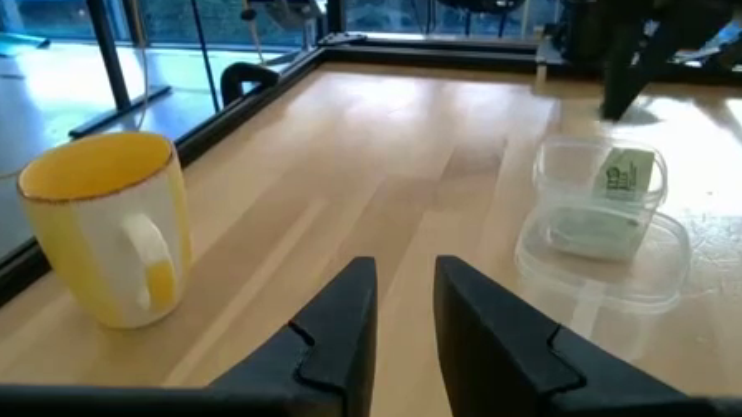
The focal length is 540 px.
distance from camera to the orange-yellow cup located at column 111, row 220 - 27.7 cm
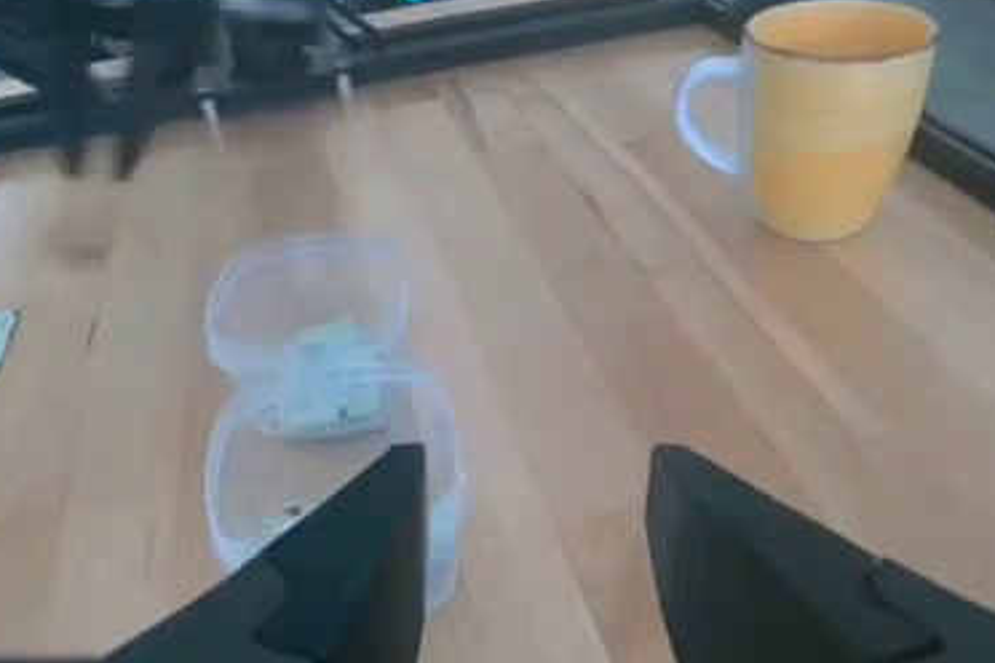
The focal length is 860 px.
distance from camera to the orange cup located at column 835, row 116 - 40.8 cm
